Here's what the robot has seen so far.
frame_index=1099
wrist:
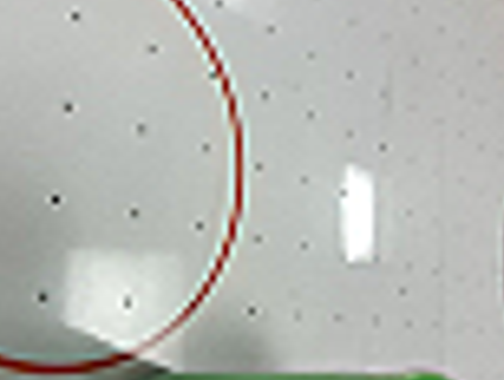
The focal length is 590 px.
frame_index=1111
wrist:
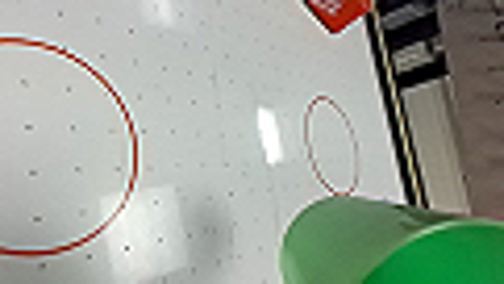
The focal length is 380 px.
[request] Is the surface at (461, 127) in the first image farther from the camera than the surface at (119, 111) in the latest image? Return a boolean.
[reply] true
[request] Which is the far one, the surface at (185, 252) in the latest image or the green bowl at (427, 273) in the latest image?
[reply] the surface at (185, 252) in the latest image
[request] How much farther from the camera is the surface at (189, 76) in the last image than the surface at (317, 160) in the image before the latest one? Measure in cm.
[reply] 7.3 cm
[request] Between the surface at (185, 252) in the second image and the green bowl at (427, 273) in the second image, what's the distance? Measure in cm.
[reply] 15.4 cm
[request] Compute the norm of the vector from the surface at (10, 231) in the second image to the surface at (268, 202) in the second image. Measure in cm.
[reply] 21.5 cm
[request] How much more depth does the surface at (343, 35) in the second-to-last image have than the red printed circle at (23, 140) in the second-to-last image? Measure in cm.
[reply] 10.6 cm
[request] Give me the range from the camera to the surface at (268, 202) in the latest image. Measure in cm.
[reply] 34.9 cm
